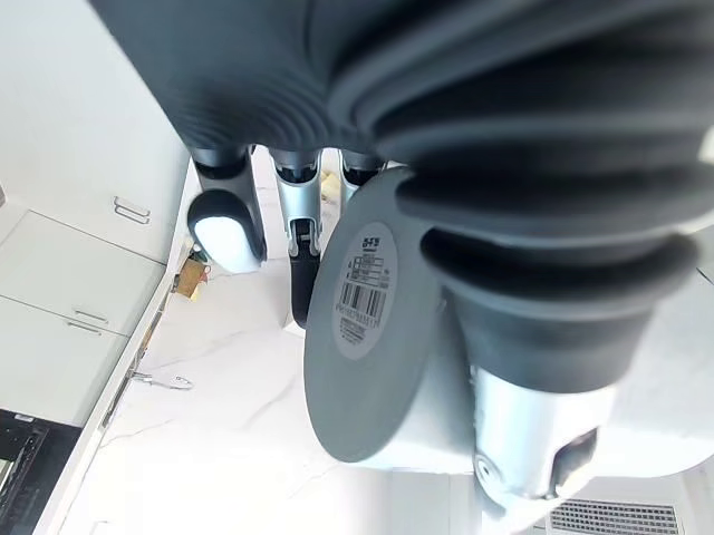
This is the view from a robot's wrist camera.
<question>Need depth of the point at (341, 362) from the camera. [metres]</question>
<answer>Around 0.107m.</answer>
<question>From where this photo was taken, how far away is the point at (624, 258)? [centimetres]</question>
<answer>Around 5.4cm.</answer>
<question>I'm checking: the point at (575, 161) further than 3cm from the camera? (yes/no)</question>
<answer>Yes.</answer>
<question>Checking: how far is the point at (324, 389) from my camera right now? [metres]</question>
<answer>Around 0.113m.</answer>
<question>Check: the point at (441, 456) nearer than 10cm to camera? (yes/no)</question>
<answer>Yes.</answer>
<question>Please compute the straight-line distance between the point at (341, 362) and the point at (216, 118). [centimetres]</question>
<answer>Around 7.5cm.</answer>
